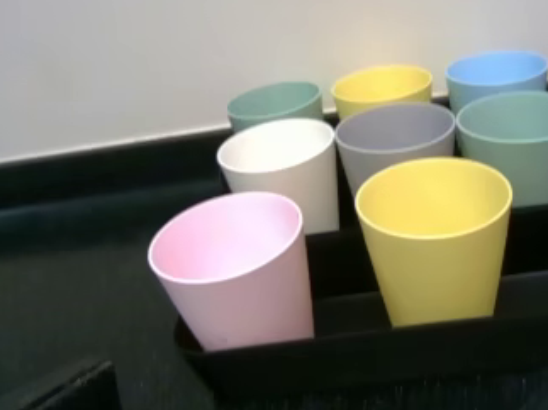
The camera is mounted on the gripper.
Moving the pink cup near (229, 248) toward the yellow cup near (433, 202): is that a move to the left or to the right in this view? right
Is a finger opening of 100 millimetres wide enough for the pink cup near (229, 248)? yes
